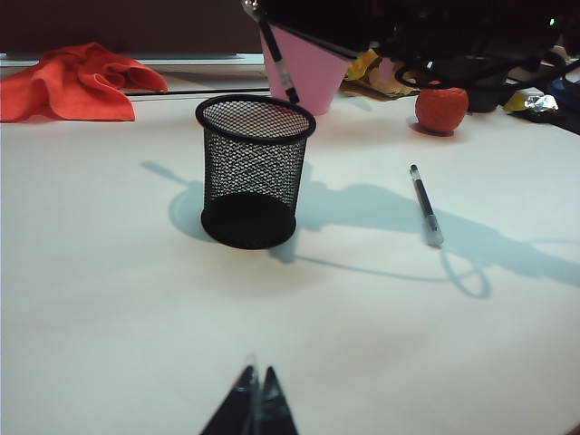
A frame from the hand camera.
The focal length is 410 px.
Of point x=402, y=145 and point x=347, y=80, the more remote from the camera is point x=347, y=80.
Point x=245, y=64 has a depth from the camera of 75.0 cm.
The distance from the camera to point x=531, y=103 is 70.0 cm.
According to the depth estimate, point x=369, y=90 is 73.7 cm from the camera.
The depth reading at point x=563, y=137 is 66.7 cm.
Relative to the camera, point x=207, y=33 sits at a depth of 68.1 cm.
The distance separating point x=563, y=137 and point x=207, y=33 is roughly 60.3 cm.
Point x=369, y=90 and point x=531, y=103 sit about 27.3 cm from each other.
